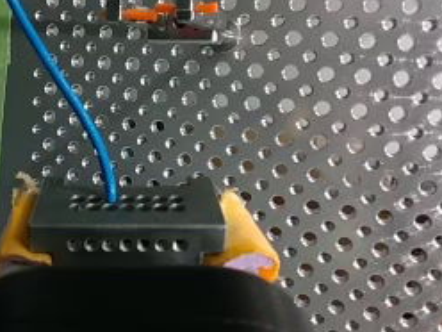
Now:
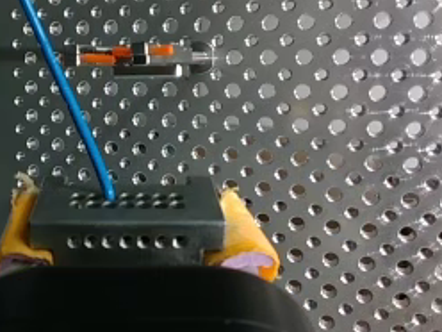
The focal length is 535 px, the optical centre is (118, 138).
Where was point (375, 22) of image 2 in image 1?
[403, 7]
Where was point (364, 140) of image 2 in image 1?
[385, 125]
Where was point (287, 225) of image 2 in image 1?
[303, 209]
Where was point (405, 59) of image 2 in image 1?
[431, 46]
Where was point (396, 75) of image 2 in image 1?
[421, 62]
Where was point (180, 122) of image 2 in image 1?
[201, 100]
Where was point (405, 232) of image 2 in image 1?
[421, 220]
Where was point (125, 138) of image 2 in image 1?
[144, 115]
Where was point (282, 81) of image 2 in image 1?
[306, 63]
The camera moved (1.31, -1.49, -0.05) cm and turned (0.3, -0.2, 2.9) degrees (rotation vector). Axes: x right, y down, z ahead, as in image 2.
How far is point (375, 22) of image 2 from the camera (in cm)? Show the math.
Same point in image 1: (403, 7)
Lens distortion: small
Without the rotation = (403, 7) rotated by (-0.3, 0.2, -2.9) degrees = (398, -5)
Disparity in y = -5 - 22 = -27 px
Pixels from centre = -5 - 138 = -143 px
Depth = (focal length * move down - pixels from centre * move ahead) / disparity = (535 * (-1.49) - (-143) * (-0.05)) / (-27) = (-797.15 - 7.15) / (-27) = -804.3 / (-27) = 29.8 cm
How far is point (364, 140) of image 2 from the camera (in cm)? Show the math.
Same point in image 1: (385, 125)
Lens distortion: small
Without the rotation = (385, 125) rotated by (-0.3, 0.2, -2.9) degrees = (386, 114)
Disparity in y = 114 - 140 = -26 px
Pixels from centre = 114 - 138 = -24 px
Depth = (focal length * move down - pixels from centre * move ahead) / disparity = (535 * (-1.49) - (-24) * (-0.05)) / (-26) = (-797.15 - 1.2) / (-26) = -798.35 / (-26) = 30.7 cm
